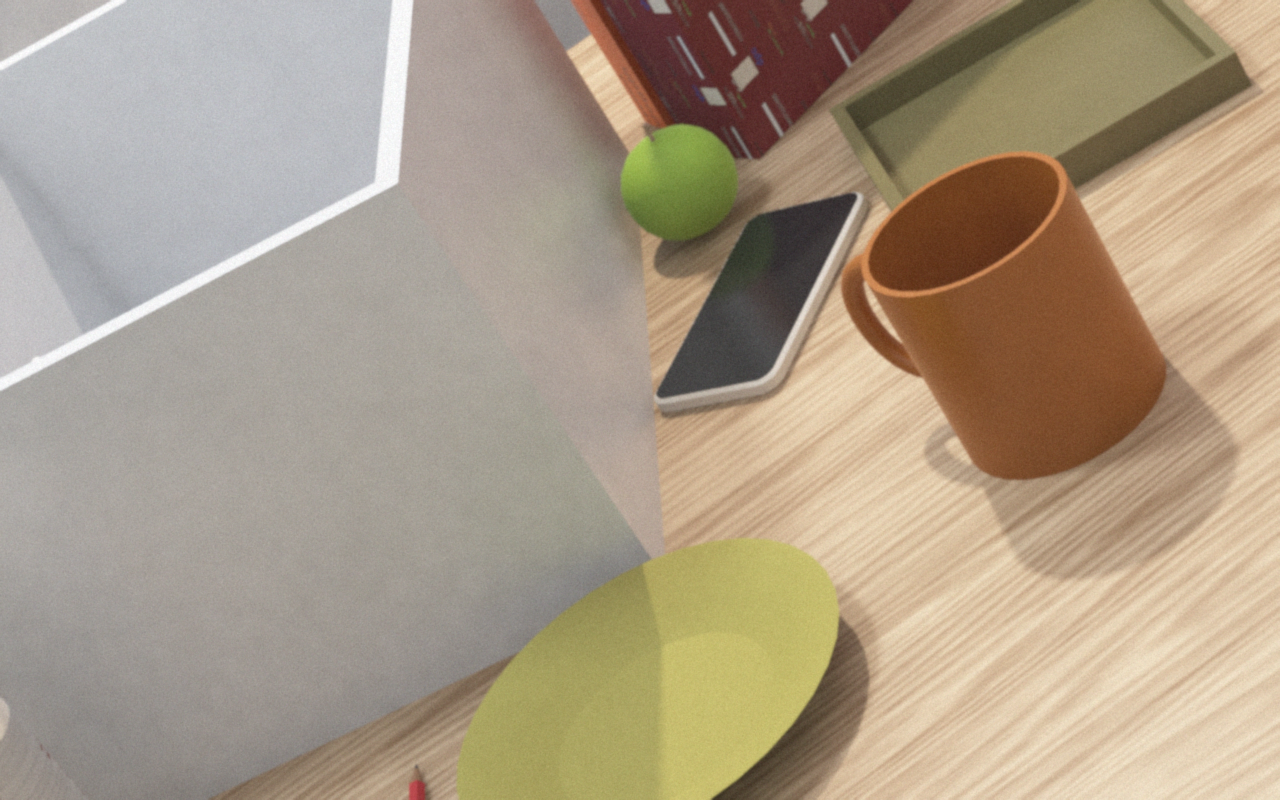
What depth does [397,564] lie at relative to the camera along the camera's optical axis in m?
1.210

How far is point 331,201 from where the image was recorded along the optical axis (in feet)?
5.101

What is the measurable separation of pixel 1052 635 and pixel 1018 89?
1.360 feet

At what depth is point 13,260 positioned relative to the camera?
148.2cm

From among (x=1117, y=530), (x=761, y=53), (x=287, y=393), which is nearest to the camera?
(x=1117, y=530)

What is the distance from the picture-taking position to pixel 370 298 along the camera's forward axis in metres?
1.143

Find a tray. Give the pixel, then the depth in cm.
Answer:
(1041, 90), 138.3 cm

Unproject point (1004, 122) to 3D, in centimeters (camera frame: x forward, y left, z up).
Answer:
(137.7, -17.6, 13.4)

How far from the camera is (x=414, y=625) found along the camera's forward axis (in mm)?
1227

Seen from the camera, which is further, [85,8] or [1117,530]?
[85,8]

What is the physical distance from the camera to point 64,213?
1.553 metres

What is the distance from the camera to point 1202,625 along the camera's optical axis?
3.345 feet

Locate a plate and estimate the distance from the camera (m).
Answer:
(658, 680), 1.158 m

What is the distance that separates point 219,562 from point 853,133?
40.3 cm

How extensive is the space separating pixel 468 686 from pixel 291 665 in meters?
0.077

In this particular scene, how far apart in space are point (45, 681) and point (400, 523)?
175 mm

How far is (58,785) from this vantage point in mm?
1167

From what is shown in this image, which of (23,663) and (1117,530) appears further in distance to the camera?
(23,663)

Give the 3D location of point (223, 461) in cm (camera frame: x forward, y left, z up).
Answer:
(118.0, 17.2, -2.5)
